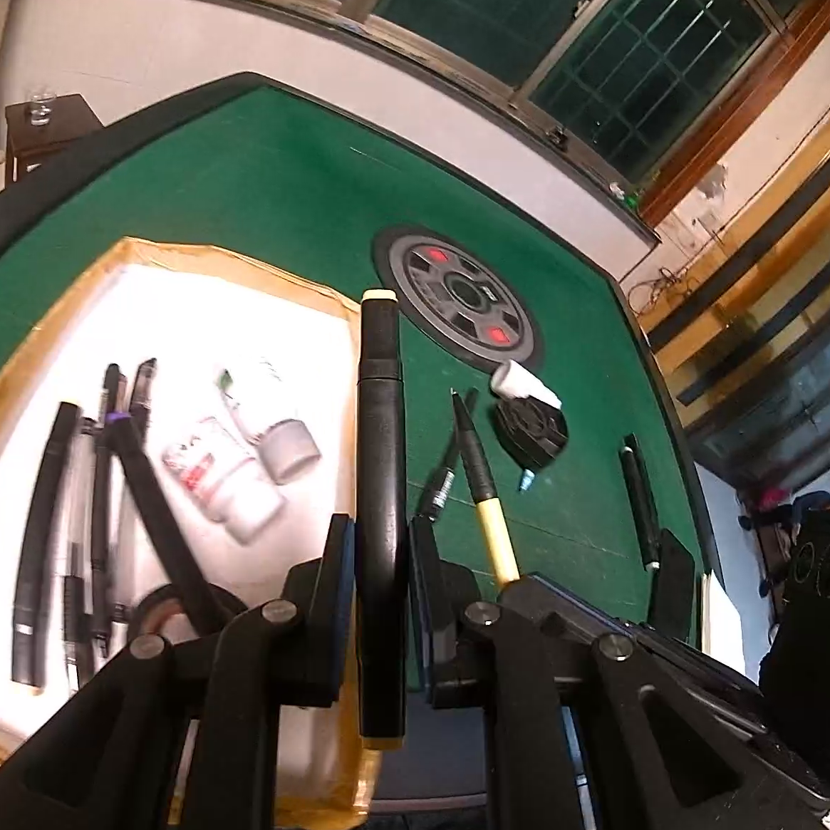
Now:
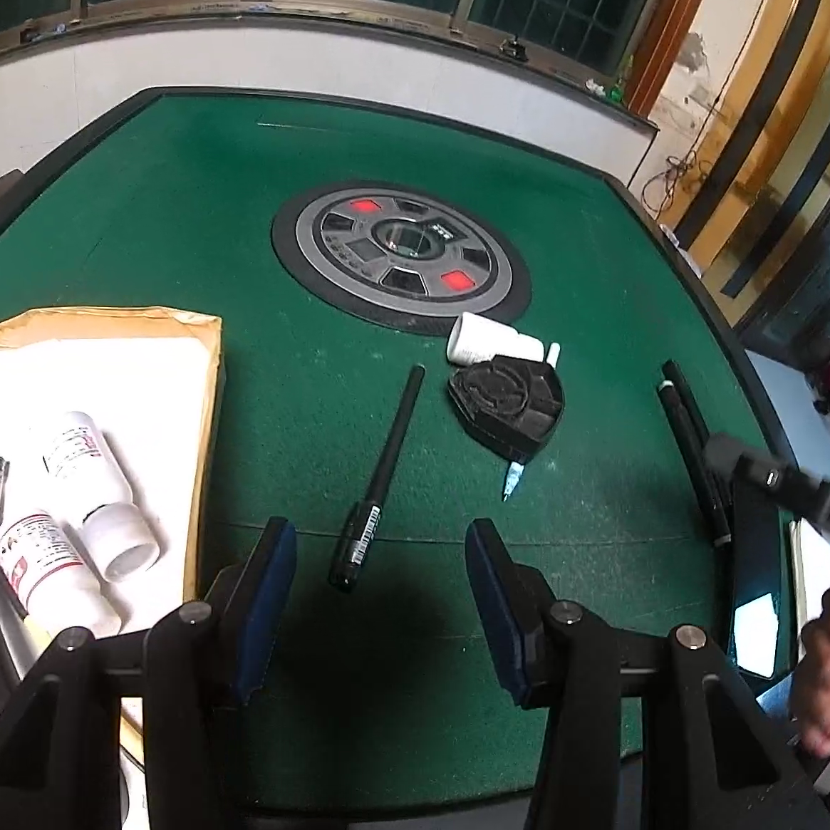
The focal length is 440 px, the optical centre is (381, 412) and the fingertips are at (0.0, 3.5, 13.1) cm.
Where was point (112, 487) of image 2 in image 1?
[288, 410]
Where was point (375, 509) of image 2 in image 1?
[450, 474]
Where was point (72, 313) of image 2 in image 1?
[252, 264]
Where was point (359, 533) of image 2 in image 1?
[439, 487]
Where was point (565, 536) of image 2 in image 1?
[553, 528]
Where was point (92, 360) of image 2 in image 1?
[251, 307]
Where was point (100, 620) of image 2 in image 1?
[277, 509]
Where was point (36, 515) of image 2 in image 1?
[211, 418]
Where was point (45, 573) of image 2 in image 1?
[237, 465]
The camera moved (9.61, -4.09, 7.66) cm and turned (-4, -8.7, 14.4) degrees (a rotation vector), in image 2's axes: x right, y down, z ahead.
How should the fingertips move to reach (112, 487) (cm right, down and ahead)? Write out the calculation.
Same point in image 1: (288, 410)
Lens distortion: too large to triangulate
Depth by eye ≈ 15.2 cm
Right of the camera ≈ -10.9 cm
Down from the camera ≈ 3.0 cm
Offset = (right, down, depth) - fingertips = (-10.9, 3.0, 15.2) - (0.0, 3.5, 13.1) = (-10.9, -0.5, 2.1) cm
Is that point where the fingertips would close? no
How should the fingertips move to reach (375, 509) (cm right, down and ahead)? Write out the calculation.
Same point in image 1: (450, 474)
Lens distortion: small
Corrected for the turn = (450, 474) rotated by (4, 8.7, -14.4) degrees = (529, 417)
Shift in x = 529 - 375 = 154 px
Pixels from centre = 529 - 381 = 148 px
Depth = (focal length · move right - pixels from centre · move ahead) / shift = (440 · 9.61 - 148 · 7.66) / 154 = (4228.4 - 1133.68) / 154 = 3094.72 / 154 = 20.1 cm
Right of the camera = (x - centre x) · depth / focal length = (375 - 381) · 20.1 / 440 = -0.3 cm
Down from the camera = (y - centre y) · depth / focal length = (509 - 412) · 20.1 / 440 = 4.4 cm
Offset = (right, down, depth) - fingertips = (-0.3, 4.4, 20.1) - (0.0, 3.5, 13.1) = (-0.3, 0.9, 7.0) cm
Is that point where the fingertips would close? no
